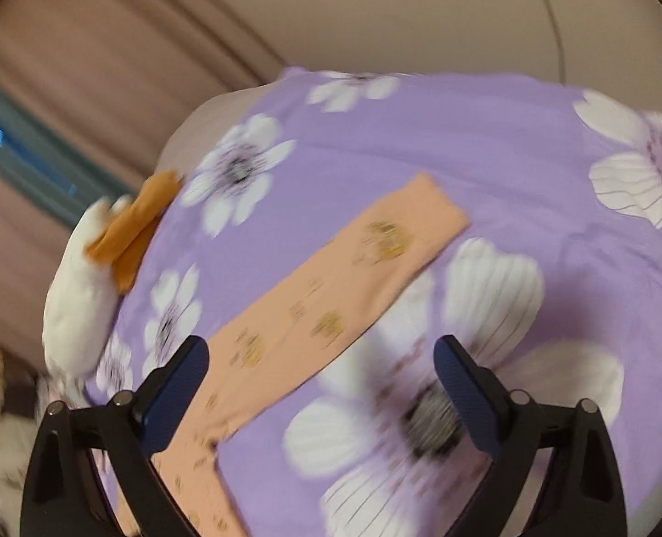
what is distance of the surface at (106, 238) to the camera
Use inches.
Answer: Close to 17.8 in.
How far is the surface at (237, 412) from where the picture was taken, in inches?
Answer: Roughly 8.9 in from the viewpoint.
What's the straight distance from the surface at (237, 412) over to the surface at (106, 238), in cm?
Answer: About 48.7 cm apart.
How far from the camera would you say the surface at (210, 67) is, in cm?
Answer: Approximately 96.5 cm.
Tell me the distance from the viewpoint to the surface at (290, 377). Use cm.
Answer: Depth: 21.4 cm.
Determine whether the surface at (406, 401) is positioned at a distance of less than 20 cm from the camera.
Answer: yep
